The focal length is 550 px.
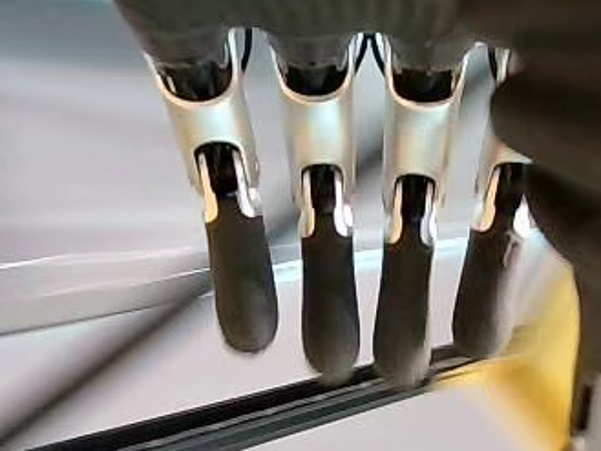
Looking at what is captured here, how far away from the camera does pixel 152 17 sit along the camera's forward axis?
0.256ft

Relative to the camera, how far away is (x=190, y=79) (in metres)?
0.103

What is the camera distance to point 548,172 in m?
0.072

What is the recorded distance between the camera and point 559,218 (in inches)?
2.85

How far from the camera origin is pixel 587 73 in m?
0.057

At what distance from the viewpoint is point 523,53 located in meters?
0.061

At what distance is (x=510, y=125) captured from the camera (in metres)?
0.068

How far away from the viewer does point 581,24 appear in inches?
2.10
